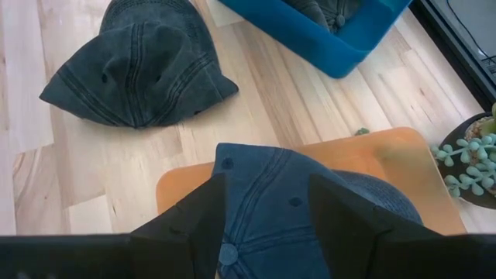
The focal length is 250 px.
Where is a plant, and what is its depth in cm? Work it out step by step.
Pixel: (476, 151)
Opposite edges: (463, 139), (472, 191)
Apparent size = √((472 - 463)² + (191 - 139)²) = 53 px
Actual size ≈ 5.0 cm
Distance from the camera = focal length · actual size / apparent size = 250 · 5.0 / 53 = 23.6 cm
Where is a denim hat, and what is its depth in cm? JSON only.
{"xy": [276, 223], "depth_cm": 19.8}
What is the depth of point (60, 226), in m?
0.259
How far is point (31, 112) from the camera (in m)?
0.299
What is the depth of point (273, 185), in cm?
19.9
